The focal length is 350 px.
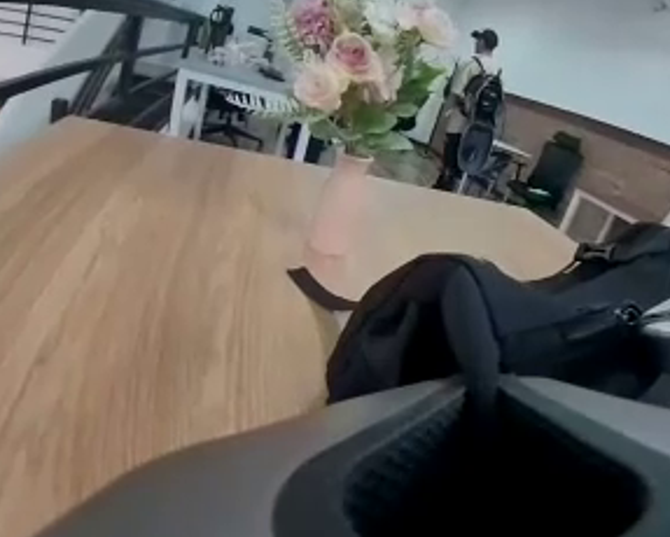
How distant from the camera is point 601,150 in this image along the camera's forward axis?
265.8cm

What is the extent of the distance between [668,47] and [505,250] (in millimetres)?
3425

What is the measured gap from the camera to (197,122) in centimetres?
292.9

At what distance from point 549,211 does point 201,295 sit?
3673 mm

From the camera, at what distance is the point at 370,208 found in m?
0.635

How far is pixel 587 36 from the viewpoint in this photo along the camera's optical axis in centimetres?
260.5

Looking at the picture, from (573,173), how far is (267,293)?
362.6cm

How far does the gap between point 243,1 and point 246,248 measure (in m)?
5.813

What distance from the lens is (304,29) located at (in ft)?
0.904

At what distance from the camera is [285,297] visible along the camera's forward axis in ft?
1.213

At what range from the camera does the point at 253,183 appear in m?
0.602

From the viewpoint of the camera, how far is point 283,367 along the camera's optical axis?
0.293 meters

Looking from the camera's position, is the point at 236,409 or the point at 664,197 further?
the point at 664,197

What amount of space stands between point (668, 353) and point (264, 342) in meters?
0.287

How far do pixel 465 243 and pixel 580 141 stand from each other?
11.289 feet

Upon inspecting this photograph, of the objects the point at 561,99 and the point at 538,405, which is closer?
the point at 538,405

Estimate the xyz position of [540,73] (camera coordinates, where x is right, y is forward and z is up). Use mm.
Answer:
(2300, 3261, 2332)

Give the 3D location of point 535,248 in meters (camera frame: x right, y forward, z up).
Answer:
(0.417, 0.664, 0.033)

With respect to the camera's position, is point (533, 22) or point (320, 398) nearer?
point (320, 398)

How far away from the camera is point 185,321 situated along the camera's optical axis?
312 mm

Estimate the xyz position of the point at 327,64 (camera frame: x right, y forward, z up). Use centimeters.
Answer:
(-1.4, 25.7, 15.7)

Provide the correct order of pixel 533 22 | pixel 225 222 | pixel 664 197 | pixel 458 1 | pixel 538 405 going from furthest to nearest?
pixel 458 1 > pixel 533 22 > pixel 664 197 > pixel 225 222 > pixel 538 405

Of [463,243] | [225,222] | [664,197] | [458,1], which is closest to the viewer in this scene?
[225,222]
